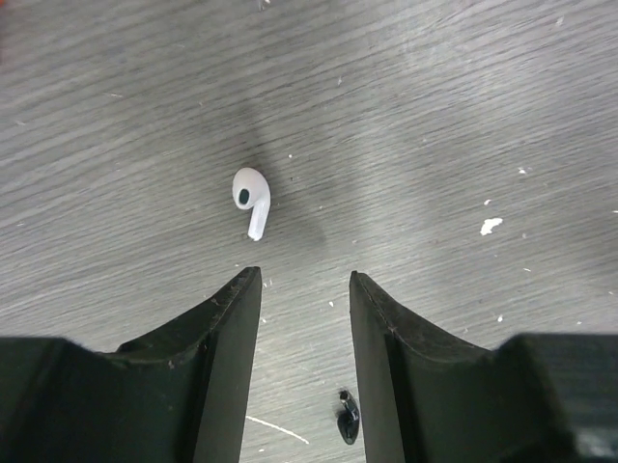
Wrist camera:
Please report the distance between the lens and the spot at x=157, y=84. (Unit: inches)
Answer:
It's 5.1 in away.
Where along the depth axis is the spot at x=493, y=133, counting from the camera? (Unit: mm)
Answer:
151 mm from the camera.
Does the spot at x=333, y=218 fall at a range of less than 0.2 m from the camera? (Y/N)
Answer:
Y.
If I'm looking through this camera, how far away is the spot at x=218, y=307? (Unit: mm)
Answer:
I'd estimate 100 mm.
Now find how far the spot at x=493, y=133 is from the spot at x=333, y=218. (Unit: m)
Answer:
Roughly 0.073 m in a straight line.
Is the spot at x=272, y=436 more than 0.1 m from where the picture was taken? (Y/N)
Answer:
Y.
